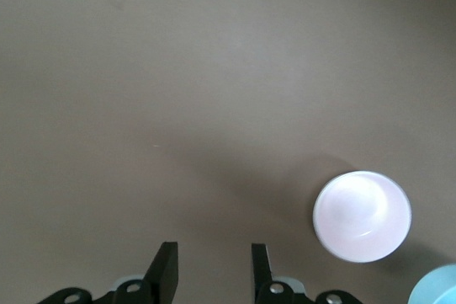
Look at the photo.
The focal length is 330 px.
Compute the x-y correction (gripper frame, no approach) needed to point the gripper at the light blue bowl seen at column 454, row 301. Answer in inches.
11.5 right, 6.7 down
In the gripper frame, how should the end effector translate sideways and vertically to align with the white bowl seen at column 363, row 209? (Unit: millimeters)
190 right, 63 down
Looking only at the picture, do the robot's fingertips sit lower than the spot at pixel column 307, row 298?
no
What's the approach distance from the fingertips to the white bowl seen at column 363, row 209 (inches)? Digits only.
11.3
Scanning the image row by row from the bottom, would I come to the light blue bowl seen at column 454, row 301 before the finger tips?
yes
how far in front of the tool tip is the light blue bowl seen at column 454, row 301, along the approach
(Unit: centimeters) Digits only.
23.6
